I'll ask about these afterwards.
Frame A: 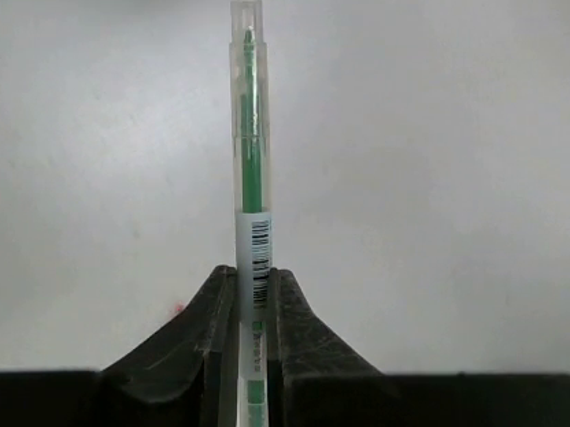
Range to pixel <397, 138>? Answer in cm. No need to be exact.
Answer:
38
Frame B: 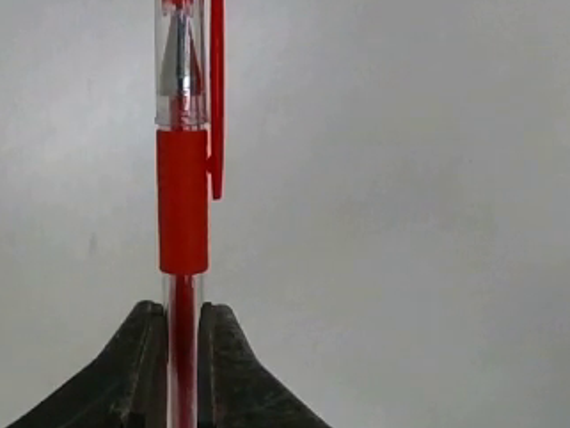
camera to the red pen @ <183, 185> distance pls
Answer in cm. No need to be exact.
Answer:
14
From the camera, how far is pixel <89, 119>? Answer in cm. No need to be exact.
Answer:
31
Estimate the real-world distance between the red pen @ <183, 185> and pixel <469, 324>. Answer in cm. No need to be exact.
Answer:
24
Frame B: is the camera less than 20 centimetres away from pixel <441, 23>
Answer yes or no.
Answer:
no
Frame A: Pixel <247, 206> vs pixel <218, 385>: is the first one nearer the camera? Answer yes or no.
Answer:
no
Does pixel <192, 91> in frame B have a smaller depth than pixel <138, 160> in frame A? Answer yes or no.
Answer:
yes
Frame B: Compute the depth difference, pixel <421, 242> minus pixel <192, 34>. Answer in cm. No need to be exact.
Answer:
21
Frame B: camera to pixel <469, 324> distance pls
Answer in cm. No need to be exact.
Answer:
34
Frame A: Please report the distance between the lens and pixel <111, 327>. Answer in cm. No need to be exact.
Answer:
31
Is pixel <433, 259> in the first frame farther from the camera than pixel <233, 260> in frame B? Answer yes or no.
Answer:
yes
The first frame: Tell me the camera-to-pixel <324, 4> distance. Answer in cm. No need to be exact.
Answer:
38
